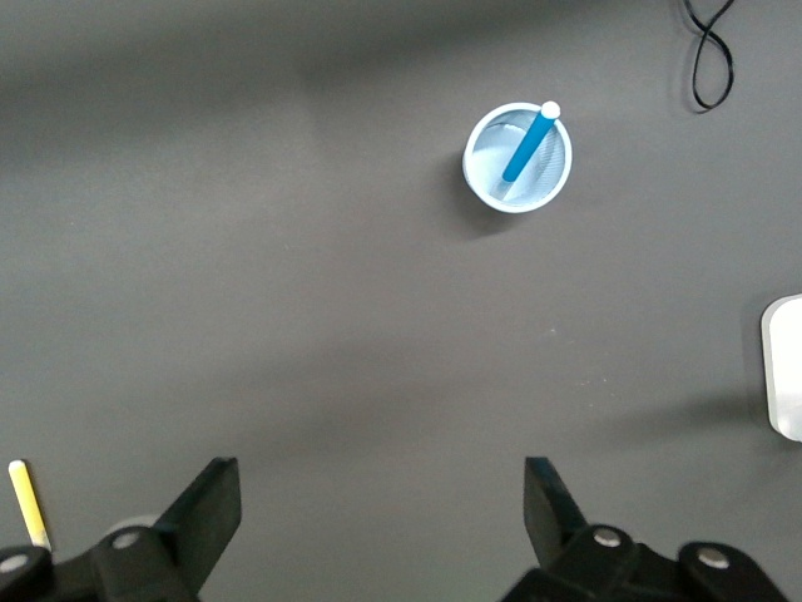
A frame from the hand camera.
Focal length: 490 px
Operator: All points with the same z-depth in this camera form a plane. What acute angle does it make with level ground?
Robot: About 12 degrees.
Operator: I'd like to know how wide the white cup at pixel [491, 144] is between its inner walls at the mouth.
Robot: About 8.2 cm.
